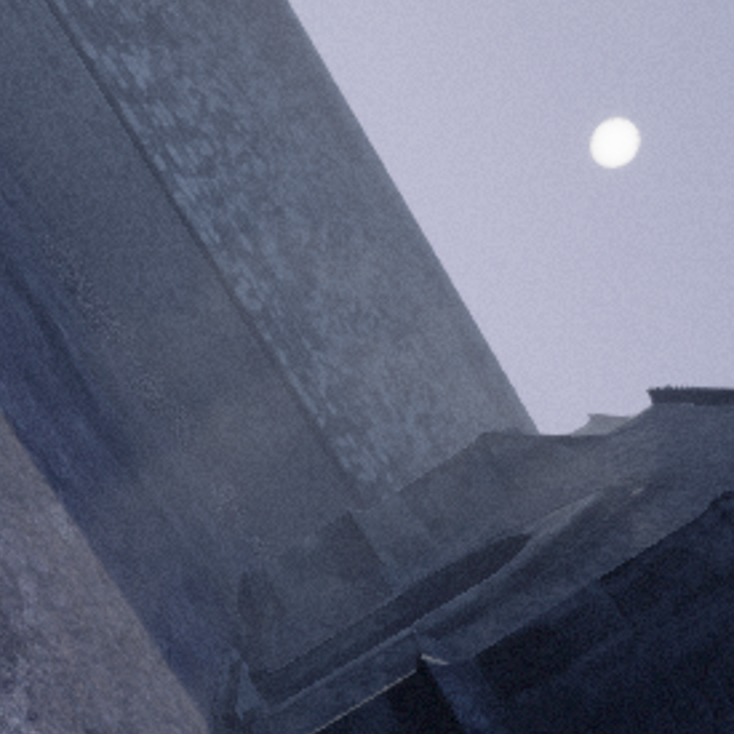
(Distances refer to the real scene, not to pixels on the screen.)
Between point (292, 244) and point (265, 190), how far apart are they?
1.59 m

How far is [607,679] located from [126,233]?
57.4 ft

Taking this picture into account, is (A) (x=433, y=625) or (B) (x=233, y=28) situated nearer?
(A) (x=433, y=625)

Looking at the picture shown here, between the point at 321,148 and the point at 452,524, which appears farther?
the point at 321,148

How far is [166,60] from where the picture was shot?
2304 centimetres

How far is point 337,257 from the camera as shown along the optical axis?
24666mm

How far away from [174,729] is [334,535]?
6554mm

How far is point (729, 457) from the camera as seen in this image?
32.8 feet

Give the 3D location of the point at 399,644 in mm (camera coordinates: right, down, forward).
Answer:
(343, 3086, 9136)

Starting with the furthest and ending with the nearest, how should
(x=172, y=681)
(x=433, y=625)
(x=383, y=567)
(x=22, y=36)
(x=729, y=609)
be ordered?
(x=22, y=36) → (x=383, y=567) → (x=433, y=625) → (x=172, y=681) → (x=729, y=609)

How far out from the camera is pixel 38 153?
827 inches

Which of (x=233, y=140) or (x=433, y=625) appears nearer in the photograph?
(x=433, y=625)

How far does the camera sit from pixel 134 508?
37.0 ft

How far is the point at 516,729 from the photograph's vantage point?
635 centimetres

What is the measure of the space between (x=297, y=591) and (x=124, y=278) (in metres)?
10.7

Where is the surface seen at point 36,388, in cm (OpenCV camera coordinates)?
(-407, 29, 1027)

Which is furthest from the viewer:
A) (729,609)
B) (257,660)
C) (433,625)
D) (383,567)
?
(383,567)

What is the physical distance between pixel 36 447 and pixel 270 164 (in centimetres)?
1671

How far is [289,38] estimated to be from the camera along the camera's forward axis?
27595 mm

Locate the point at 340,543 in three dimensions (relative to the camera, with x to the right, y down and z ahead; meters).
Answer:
(-0.46, 2.93, 13.74)

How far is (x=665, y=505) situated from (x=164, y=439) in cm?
1072

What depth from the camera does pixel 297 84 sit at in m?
26.9

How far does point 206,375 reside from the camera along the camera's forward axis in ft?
69.4
